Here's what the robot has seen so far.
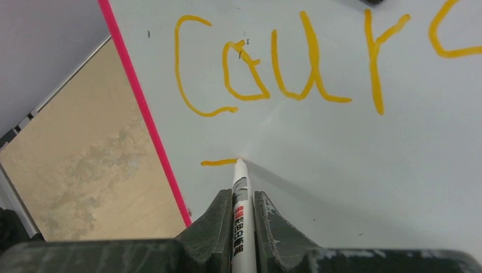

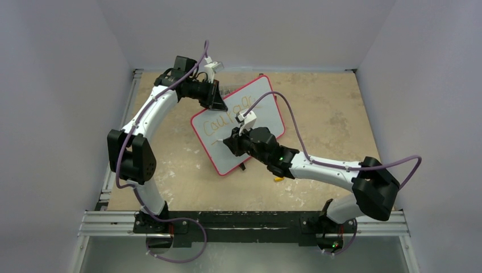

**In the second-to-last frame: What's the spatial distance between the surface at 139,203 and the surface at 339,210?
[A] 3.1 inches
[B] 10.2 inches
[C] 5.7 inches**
[B]

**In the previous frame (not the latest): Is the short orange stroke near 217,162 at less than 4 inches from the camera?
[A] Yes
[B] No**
[B]

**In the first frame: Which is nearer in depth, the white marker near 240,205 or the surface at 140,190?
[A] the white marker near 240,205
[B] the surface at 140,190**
[A]

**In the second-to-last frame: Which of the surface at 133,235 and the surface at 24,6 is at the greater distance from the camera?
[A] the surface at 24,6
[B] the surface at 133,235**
[A]

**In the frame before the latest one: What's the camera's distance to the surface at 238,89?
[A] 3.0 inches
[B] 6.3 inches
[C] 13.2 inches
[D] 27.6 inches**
[B]

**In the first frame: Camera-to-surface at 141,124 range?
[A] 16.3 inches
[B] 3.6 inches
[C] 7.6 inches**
[A]

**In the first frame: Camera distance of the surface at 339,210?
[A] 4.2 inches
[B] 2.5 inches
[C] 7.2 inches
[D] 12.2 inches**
[C]

